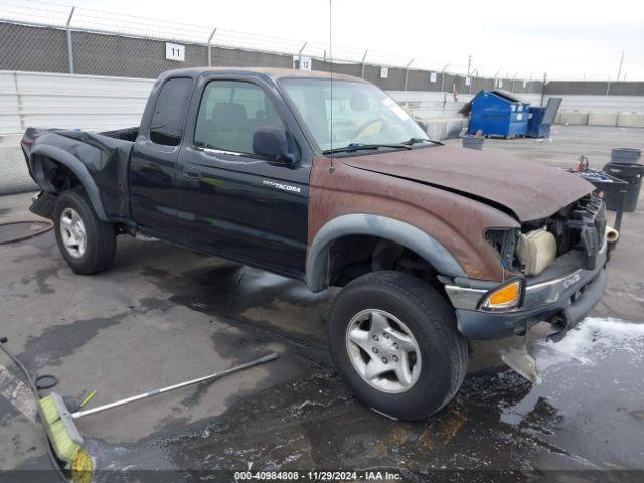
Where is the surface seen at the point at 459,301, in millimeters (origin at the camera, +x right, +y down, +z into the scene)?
(709, 309, 2750)

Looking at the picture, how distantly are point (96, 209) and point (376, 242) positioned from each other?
2.86m

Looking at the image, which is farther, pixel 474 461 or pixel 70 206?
pixel 70 206

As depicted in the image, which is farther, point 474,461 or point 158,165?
point 158,165

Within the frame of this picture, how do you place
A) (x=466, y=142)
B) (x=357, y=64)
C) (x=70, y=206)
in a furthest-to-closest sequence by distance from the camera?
(x=357, y=64)
(x=466, y=142)
(x=70, y=206)

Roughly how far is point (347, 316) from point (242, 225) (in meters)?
1.15

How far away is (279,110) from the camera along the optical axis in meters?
3.66

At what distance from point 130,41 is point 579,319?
12.0m

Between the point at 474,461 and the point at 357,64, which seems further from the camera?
the point at 357,64

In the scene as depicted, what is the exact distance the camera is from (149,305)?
466cm

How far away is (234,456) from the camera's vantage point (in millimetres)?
2805

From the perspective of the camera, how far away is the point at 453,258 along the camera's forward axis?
2.75 meters

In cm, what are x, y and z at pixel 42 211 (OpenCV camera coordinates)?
(-300, -32, 573)

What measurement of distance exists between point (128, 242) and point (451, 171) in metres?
4.54

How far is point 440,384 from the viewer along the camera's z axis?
2.86 m

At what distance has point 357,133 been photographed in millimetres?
3906

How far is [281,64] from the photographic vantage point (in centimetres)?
1567

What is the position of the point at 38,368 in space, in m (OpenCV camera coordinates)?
(-1.91, 0.86, 3.59)

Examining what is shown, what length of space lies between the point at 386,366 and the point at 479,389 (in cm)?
81

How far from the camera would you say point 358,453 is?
2848mm

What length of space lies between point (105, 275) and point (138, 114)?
25.5 feet

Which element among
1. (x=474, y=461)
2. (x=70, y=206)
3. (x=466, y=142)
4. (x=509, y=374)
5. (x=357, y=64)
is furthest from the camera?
(x=357, y=64)

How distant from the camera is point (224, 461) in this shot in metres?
2.77
